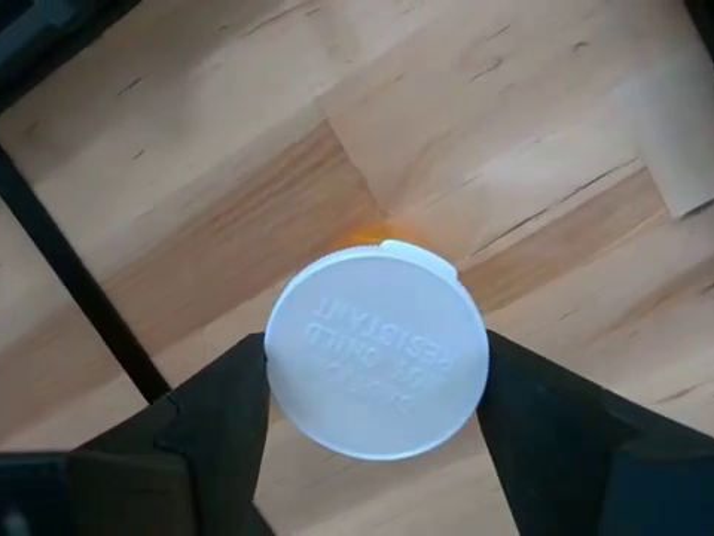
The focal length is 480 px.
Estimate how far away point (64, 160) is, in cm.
16.4
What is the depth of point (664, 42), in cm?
13.9
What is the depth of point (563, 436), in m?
0.070
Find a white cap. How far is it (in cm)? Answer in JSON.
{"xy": [377, 340], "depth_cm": 9.6}
